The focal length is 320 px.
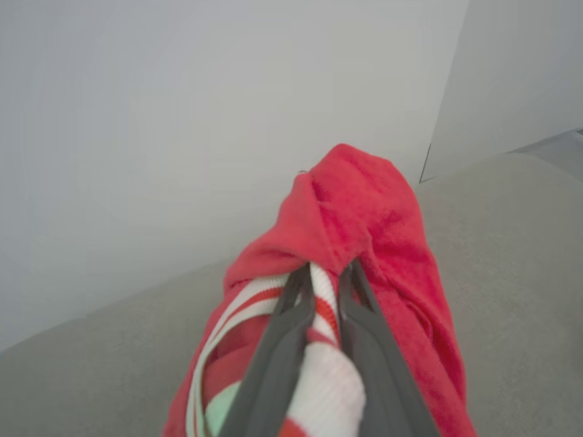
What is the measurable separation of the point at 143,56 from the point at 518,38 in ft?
2.732

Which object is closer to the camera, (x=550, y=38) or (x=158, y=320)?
(x=158, y=320)

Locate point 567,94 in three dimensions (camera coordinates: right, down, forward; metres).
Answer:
(0.944, -0.428, 0.941)

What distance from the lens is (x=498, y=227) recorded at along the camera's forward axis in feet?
1.570

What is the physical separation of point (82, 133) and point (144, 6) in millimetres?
185

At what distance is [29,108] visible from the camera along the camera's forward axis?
1.291ft

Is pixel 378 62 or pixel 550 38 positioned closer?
pixel 378 62

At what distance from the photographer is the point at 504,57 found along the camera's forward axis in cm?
71.9

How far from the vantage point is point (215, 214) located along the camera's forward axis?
63.4 cm

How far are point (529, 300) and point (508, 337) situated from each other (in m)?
0.071

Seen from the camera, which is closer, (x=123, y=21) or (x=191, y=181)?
(x=123, y=21)

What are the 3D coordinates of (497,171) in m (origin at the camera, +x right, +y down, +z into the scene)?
(0.413, -0.095, 0.586)

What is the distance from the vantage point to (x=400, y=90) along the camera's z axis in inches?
24.47

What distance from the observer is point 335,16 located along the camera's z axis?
46.1cm

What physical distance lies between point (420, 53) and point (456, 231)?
1.156 ft

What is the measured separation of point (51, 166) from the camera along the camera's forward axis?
1.495 feet

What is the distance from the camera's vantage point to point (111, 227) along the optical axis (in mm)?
560
